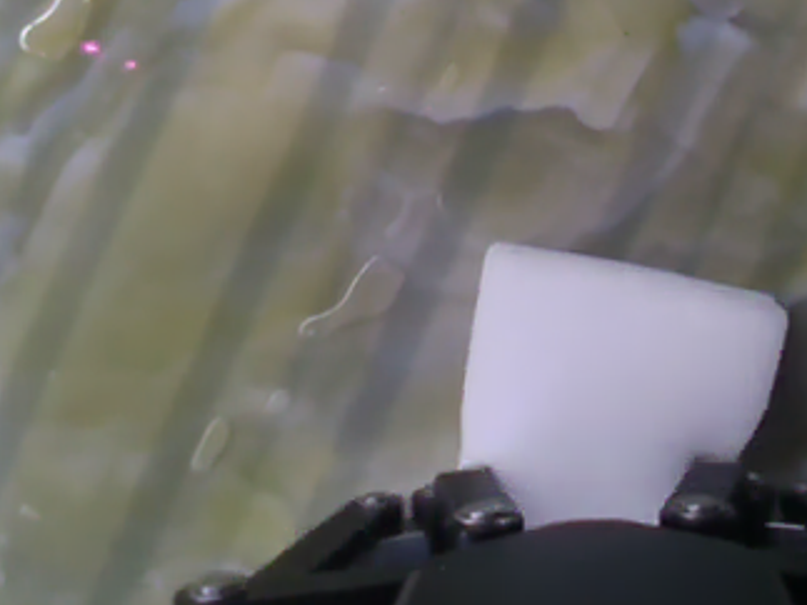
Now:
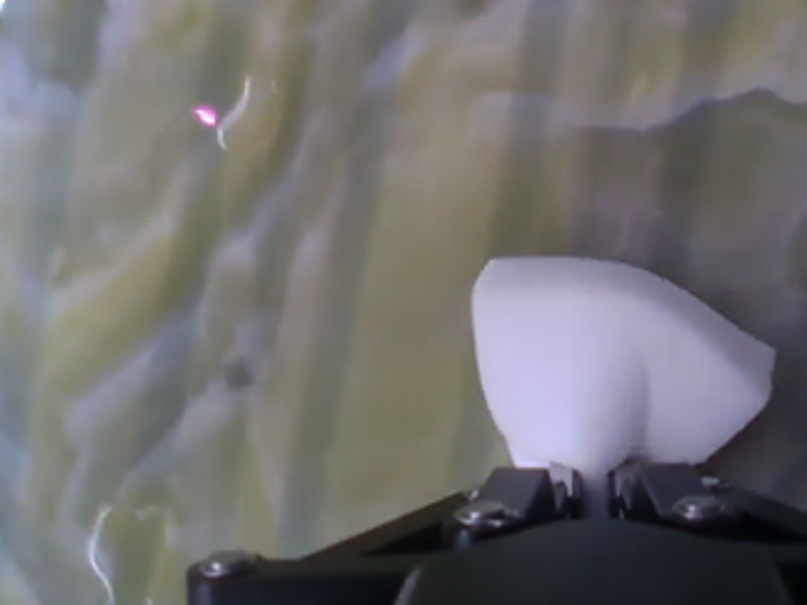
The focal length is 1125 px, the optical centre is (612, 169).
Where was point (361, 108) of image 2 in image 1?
[168, 38]
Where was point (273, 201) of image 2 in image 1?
[58, 110]
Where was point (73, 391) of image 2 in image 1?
out of view
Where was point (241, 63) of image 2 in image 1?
out of view
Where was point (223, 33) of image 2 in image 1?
out of view
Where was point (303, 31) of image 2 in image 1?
out of view
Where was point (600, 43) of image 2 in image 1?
[419, 29]
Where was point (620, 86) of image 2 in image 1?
[429, 74]
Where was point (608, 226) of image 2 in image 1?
[385, 206]
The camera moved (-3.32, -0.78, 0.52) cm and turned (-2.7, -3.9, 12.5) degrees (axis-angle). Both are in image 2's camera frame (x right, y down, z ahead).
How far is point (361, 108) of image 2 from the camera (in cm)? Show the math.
Same point in image 1: (168, 38)
Lens distortion: small
Without the rotation = (168, 38) rotated by (2.7, 3.9, -12.5) degrees = (229, 78)
Shift in x = 229 - 361 = -132 px
Pixels from centre = 229 - 612 = -383 px
Depth = (focal length * move right - pixels from centre * move ahead) / shift = (1125 * (-3.32) - (-383) * 0.52) / (-132) = (-3735 - (-199.16)) / (-132) = -3535.84 / (-132) = 26.8 cm
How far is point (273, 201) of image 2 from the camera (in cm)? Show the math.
Same point in image 1: (58, 110)
Lens distortion: small
Without the rotation = (58, 110) rotated by (2.7, 3.9, -12.5) degrees = (144, 169)
Shift in x = 144 - 273 = -129 px
Pixels from centre = 144 - 612 = -468 px
Depth = (focal length * move right - pixels from centre * move ahead) / shift = (1125 * (-3.32) - (-468) * 0.52) / (-129) = (-3735 - (-243.36)) / (-129) = -3491.64 / (-129) = 27.1 cm
